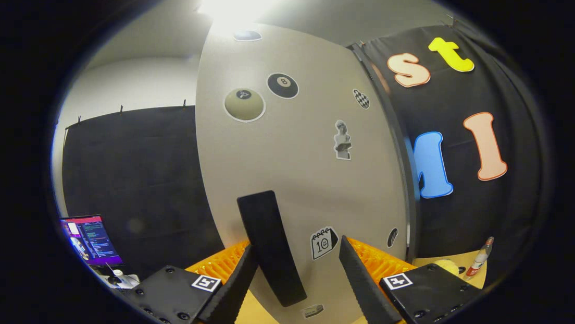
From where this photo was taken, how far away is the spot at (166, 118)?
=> 37.2 inches.
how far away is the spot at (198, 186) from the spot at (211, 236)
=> 14.4 inches.
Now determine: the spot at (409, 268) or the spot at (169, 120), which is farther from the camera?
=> The spot at (169, 120).
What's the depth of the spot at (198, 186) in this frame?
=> 37.5 inches.
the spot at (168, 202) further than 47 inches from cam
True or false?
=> False.
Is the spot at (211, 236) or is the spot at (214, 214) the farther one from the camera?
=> The spot at (211, 236).
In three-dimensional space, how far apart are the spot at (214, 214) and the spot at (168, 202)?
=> 37.6 inches.
